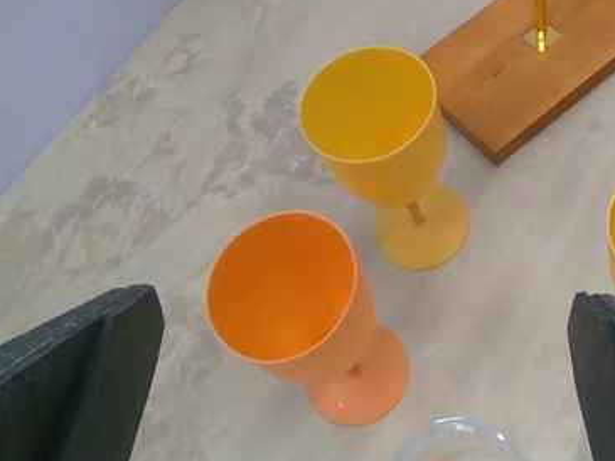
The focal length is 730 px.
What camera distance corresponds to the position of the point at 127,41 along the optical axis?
2.417 feet

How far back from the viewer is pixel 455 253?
1.759ft

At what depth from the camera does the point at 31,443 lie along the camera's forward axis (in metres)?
0.104

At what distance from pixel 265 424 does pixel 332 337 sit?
0.185 meters

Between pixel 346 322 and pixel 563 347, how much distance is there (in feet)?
0.637

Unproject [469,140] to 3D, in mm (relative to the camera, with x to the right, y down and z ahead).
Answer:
(130, -72, 567)

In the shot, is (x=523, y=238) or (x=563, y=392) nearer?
(x=563, y=392)

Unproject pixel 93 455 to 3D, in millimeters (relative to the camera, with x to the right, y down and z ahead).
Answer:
(-34, 36, 124)

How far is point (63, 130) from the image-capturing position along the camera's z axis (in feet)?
2.370

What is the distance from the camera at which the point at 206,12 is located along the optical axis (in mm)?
740

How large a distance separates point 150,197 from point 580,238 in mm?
363

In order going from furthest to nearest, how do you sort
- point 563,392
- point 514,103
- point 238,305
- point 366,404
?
point 514,103 > point 366,404 > point 563,392 > point 238,305

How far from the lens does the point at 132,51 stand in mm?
745

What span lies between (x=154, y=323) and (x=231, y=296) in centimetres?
25.3

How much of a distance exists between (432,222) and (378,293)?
6.8cm

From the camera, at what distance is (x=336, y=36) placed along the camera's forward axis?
67.3 cm

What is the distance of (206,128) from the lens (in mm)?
667

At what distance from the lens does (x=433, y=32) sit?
639 mm

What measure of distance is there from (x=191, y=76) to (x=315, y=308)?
337mm

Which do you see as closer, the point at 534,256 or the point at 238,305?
the point at 238,305

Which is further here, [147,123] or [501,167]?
[147,123]

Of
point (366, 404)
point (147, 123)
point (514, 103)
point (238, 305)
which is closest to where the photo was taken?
point (238, 305)

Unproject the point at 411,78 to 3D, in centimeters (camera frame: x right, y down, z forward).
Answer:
(6.4, -9.3, 43.3)
